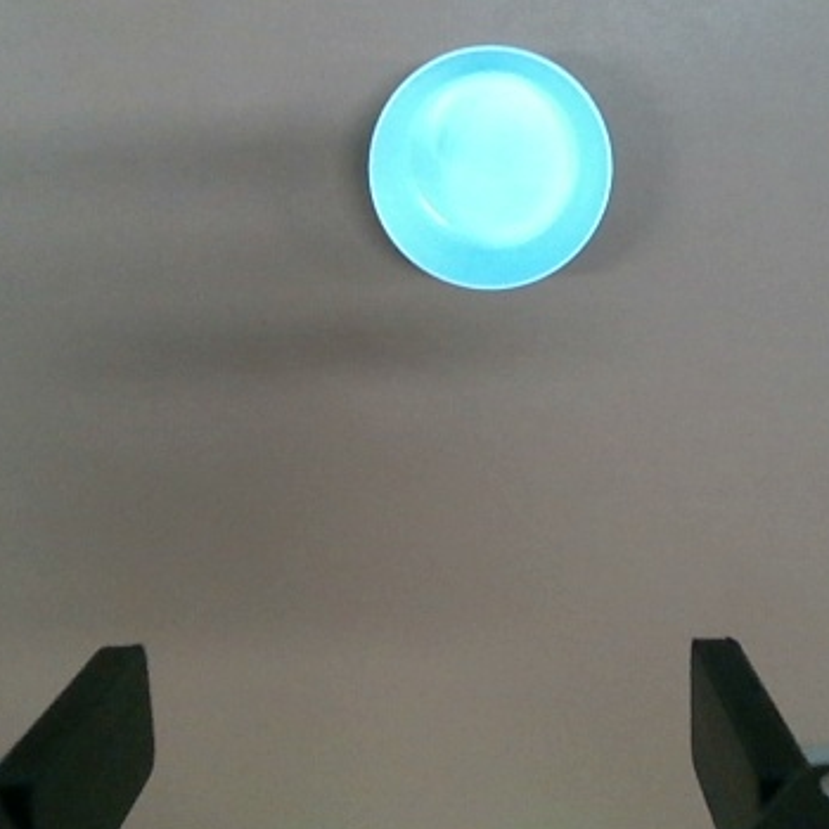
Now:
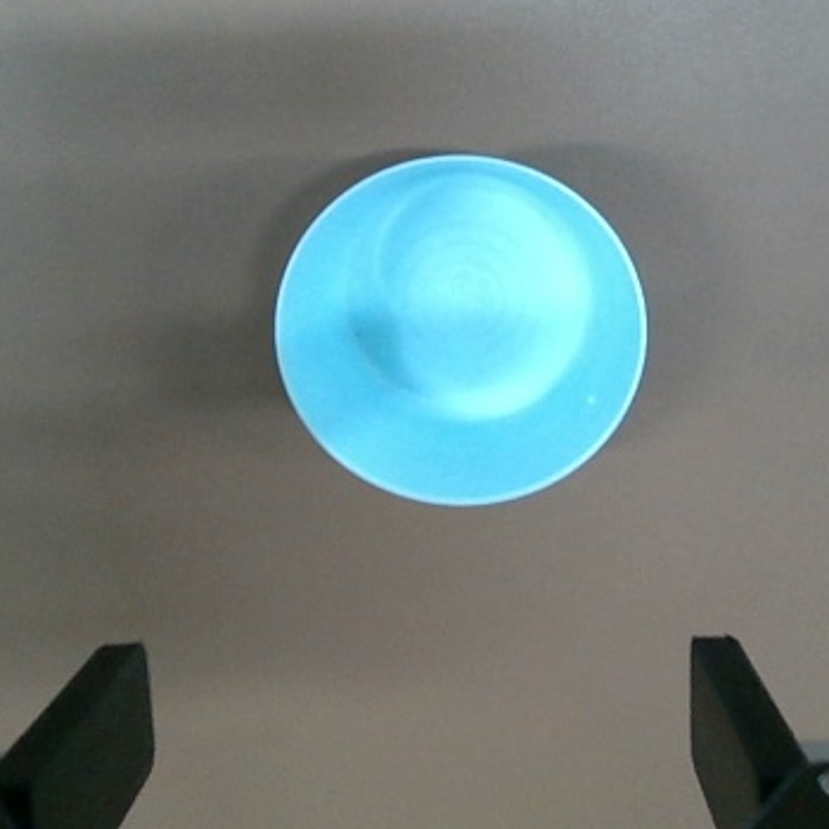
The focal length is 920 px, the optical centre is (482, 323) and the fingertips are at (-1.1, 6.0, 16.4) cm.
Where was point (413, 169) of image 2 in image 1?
[460, 58]
